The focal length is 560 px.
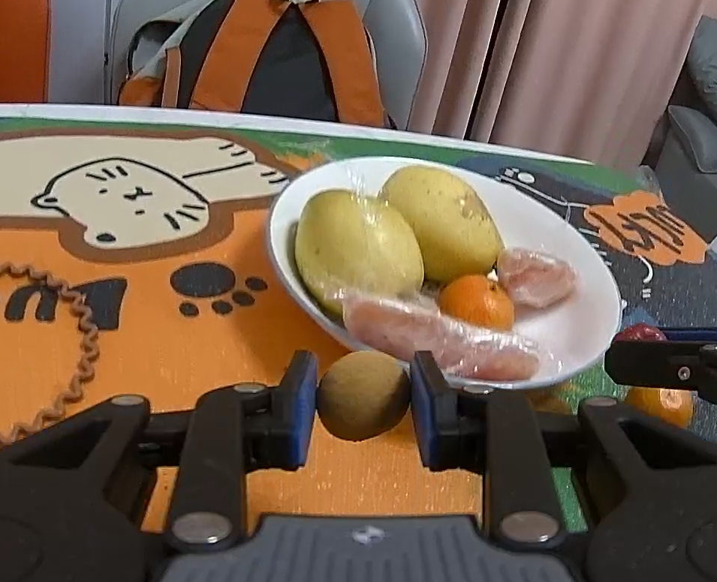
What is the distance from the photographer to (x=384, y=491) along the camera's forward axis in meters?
0.227

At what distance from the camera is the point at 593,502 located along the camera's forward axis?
82mm

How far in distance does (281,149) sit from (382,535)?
415 millimetres

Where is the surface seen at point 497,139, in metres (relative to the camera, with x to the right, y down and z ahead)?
(0.459, -0.493, 1.756)

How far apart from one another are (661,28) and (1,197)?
2.040 m

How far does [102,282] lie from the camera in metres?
0.285

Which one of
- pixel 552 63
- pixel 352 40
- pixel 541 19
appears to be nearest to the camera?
pixel 352 40

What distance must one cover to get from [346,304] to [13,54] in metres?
0.870

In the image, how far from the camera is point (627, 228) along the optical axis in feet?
1.532

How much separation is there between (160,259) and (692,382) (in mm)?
275

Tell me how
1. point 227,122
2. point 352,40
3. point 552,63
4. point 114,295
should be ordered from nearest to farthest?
point 114,295, point 227,122, point 352,40, point 552,63

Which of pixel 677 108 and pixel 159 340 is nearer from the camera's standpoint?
pixel 159 340

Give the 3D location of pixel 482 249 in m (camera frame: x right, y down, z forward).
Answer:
(0.068, -0.022, 0.300)

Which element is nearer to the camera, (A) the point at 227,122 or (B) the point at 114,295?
(B) the point at 114,295

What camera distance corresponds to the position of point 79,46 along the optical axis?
888 mm

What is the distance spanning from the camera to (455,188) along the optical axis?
30.5 centimetres

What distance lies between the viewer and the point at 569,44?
5.130ft

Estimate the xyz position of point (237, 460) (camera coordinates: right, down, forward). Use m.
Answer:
(-0.018, 0.026, 0.079)

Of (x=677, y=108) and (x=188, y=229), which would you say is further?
(x=677, y=108)

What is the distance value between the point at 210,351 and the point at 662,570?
9.52 inches

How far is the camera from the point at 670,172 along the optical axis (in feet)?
6.055

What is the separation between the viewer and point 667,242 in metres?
0.462

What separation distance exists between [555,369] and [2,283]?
0.948 ft
